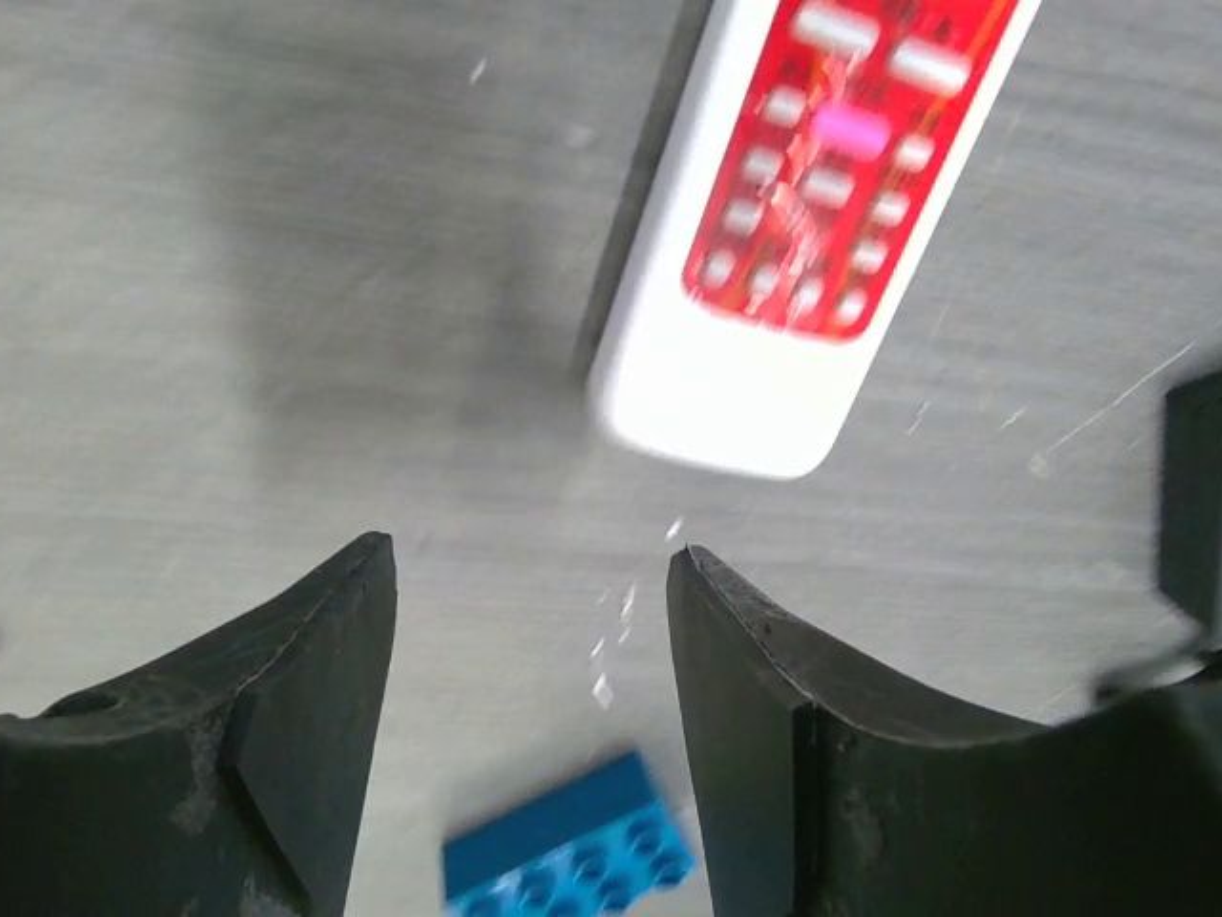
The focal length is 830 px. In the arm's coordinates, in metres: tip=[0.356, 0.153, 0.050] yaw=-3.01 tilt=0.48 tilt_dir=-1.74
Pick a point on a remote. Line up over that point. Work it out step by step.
Remote: at (842, 86)
Going straight down, the gripper lands at: (507, 469)
Error right in the image ~ 0.058 m
Error up in the image ~ 0.078 m
Image right, in the arm's axes = (cos(yaw), sin(yaw)) = (cos(-3.01), sin(-3.01)) = (-0.991, -0.131)
Image up, in the arm's axes = (-sin(yaw), cos(yaw)) = (0.131, -0.991)
Move = error right * image right + error up * image up = 0.058 * (-0.991, -0.131) + 0.078 * (0.131, -0.991) = (-0.047, -0.085) m
New position = tip + move = (0.356, 0.153) + (-0.047, -0.085) = (0.309, 0.068) m
Distance to move = sqrt((-0.047)**2 + (-0.085)**2) = 0.097 m
Already lined up (within 0.02 m)? 0.097 >= 0.02, so no
